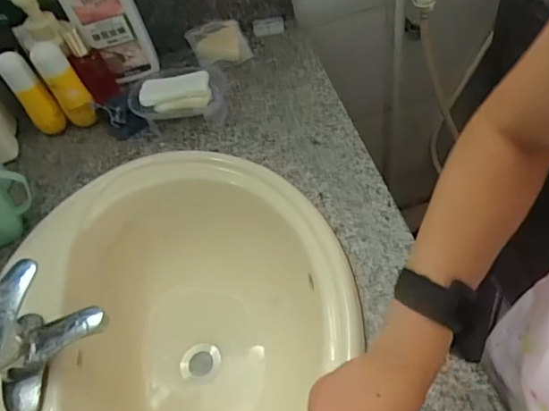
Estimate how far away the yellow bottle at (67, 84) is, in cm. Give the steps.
Edges: (37, 42), (91, 126)
Real size: about 15.7 cm
Size in the image = sqrt((91 - 37)^2 + (126 - 42)^2) = 100 px
Focal length: about 500 px
Distance from the camera = focal length * real size / size in the image = 500 * 15.7 / 100 = 78.5 cm
